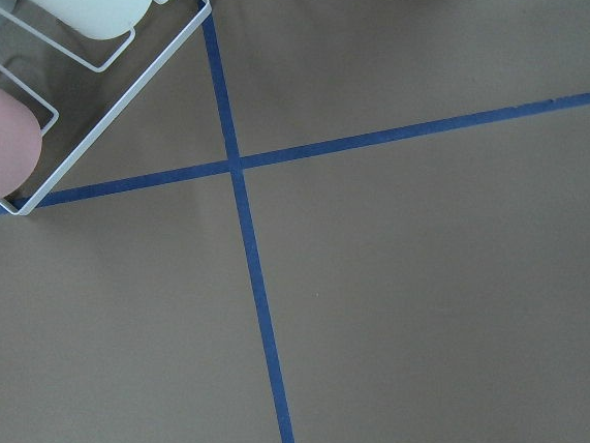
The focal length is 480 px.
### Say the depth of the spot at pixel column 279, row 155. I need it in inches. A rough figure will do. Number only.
15

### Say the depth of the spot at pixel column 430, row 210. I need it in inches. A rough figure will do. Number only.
15

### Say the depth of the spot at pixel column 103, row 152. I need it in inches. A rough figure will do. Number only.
15

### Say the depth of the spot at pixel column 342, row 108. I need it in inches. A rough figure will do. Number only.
15

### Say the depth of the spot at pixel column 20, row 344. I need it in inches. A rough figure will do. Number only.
15

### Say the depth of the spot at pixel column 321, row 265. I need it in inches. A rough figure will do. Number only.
15

